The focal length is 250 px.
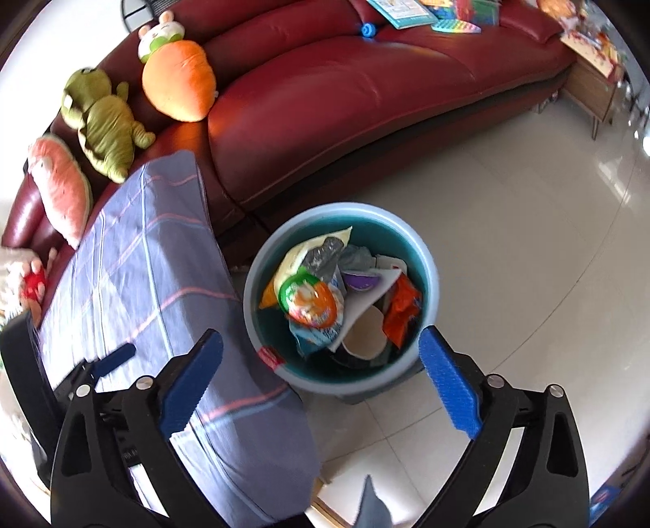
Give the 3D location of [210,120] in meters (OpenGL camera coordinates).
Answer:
(-0.331, 0.423, -0.608)

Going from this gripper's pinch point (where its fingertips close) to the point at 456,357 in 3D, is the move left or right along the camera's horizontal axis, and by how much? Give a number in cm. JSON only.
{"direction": "right", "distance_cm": 4.9}

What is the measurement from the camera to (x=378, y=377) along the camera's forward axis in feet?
0.752

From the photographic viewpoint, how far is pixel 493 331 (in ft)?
1.837

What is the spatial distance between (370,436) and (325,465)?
16.3 cm

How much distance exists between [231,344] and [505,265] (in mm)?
757

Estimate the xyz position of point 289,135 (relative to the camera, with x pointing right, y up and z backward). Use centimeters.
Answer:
(-6.7, 26.3, -46.8)

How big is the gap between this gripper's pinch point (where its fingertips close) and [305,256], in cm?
16.3

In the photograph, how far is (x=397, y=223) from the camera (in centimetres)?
29.0

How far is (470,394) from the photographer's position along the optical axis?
6.0 centimetres

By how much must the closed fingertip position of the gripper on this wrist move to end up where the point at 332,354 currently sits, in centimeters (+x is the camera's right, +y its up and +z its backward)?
(1.3, -8.4, -18.2)

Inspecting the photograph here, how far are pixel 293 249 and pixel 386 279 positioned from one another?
12.2 cm

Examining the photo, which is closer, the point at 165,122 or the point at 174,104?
the point at 174,104

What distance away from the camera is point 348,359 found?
1.007 ft

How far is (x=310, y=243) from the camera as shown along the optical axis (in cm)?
30.3

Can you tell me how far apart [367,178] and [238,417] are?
62.6 centimetres

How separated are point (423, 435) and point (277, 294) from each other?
1.910 ft

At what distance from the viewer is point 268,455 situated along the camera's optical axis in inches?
7.09

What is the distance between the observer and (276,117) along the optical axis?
0.479 metres

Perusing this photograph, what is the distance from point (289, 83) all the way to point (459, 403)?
684mm

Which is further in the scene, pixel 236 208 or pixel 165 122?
pixel 165 122

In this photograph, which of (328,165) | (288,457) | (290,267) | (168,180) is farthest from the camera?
(328,165)

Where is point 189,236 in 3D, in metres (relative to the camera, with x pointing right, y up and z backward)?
(-0.209, 0.041, -0.359)

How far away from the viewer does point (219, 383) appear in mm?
216

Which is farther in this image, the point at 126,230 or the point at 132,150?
the point at 132,150

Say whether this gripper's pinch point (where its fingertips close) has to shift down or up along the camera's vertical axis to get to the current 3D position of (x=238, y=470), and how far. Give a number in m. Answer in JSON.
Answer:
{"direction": "down", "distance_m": 0.162}

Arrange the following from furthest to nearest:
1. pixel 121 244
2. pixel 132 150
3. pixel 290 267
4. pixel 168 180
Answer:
pixel 132 150
pixel 168 180
pixel 121 244
pixel 290 267
